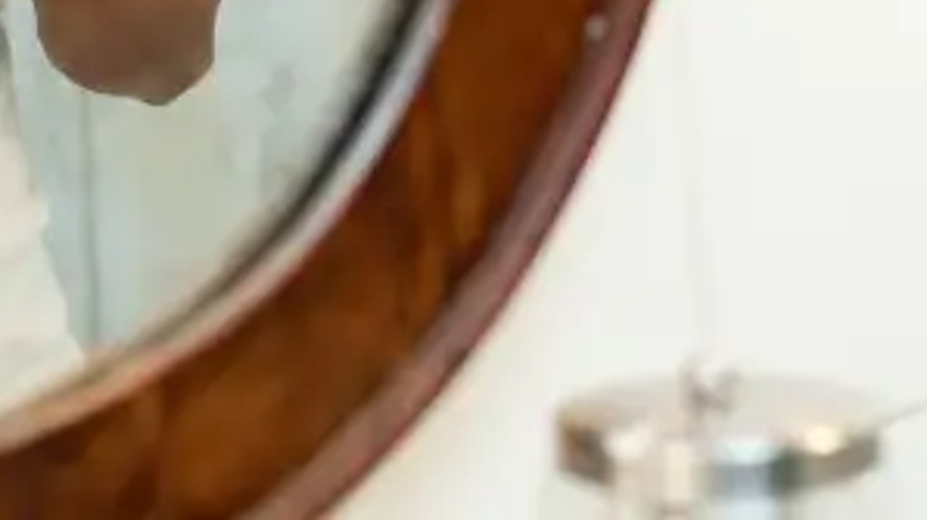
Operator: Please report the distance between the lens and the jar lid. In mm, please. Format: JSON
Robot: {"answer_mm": 995}
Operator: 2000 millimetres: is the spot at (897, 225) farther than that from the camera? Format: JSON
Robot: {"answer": false}
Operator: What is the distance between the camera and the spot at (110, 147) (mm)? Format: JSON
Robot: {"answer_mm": 977}
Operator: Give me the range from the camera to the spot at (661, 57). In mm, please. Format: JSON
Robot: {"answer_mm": 1141}
